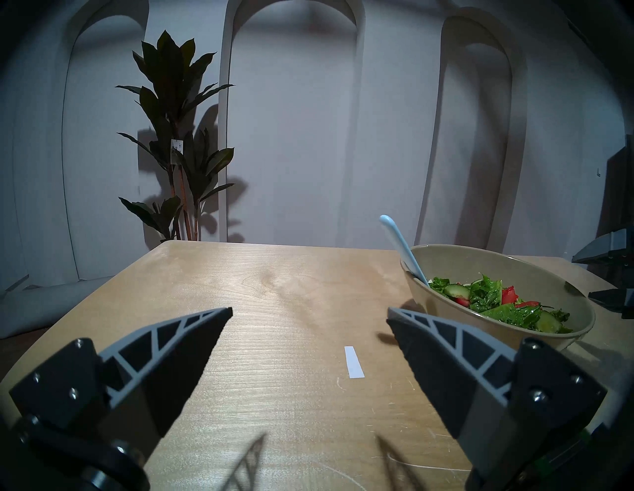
The spot at (83, 236): less than 0.62m from camera?
A: Yes
B: No
B
Quick one: depth of the spot at (514, 65)?
A: 0.19m
B: 1.43m
C: 0.37m
D: 0.73m
B
Check which of the spot at (259, 208) and the spot at (183, 289) is farther from the camera.
A: the spot at (259, 208)
B: the spot at (183, 289)
A
distance from camera to the spot at (200, 132)?
A: 1.25m
B: 5.25m
C: 2.56m
A
